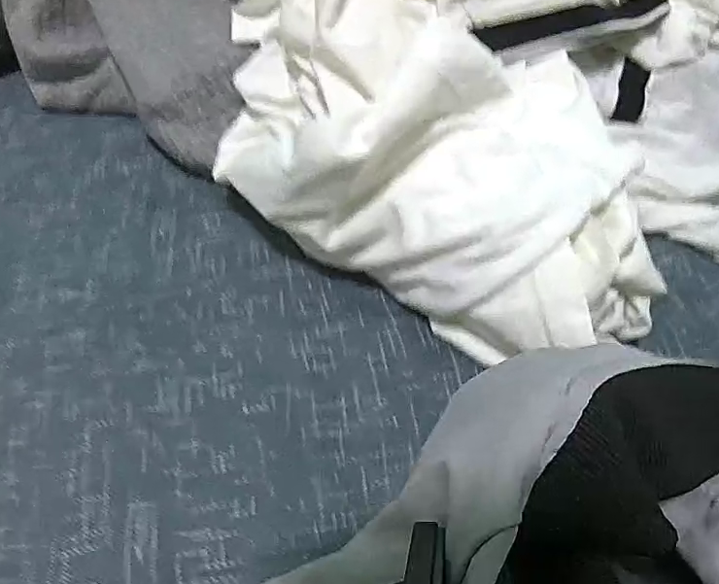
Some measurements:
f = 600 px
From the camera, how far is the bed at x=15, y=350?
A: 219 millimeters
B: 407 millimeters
A

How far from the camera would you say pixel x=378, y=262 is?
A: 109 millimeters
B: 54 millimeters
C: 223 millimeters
C

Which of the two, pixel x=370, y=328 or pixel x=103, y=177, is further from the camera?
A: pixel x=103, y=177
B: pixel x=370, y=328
A

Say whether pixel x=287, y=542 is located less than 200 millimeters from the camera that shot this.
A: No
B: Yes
B

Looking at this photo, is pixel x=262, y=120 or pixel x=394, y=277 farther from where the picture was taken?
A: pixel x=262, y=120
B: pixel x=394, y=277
A

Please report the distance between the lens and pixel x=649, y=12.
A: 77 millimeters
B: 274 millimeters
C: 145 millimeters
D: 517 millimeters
B

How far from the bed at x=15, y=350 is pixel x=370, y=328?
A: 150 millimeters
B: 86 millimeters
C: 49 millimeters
A

